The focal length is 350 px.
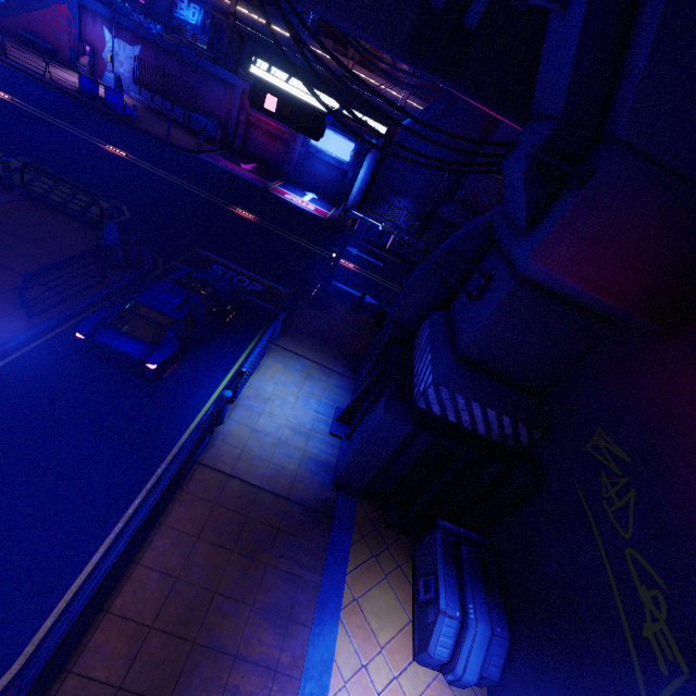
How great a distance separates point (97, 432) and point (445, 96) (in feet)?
86.9

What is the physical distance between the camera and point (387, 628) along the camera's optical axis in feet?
22.1

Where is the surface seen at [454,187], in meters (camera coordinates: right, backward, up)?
(7.85, -25.75, 11.87)

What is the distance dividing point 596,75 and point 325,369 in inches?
369

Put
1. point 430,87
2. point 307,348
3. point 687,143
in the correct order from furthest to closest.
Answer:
point 430,87, point 307,348, point 687,143

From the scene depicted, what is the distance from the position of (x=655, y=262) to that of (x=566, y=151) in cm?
216

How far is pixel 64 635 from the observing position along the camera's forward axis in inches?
163

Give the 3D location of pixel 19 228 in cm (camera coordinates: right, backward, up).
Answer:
(-1030, -1089, 373)

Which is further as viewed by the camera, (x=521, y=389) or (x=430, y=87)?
(x=430, y=87)

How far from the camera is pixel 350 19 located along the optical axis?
7.96 meters

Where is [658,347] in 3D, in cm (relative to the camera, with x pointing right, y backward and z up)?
(570, -639, 1)

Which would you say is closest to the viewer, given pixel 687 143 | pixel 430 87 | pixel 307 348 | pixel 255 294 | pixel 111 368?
pixel 687 143

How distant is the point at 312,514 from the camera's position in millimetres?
7824

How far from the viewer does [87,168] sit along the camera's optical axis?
52.8 feet

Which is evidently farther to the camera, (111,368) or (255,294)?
(255,294)

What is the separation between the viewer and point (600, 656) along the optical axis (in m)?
5.13

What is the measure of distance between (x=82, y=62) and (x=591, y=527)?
131 feet

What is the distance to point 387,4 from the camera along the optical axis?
7.74 m

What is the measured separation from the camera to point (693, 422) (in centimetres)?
532

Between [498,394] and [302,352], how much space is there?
677cm

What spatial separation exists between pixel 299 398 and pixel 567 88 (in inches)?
345

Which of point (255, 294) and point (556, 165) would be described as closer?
point (556, 165)

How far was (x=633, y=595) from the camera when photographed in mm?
5078
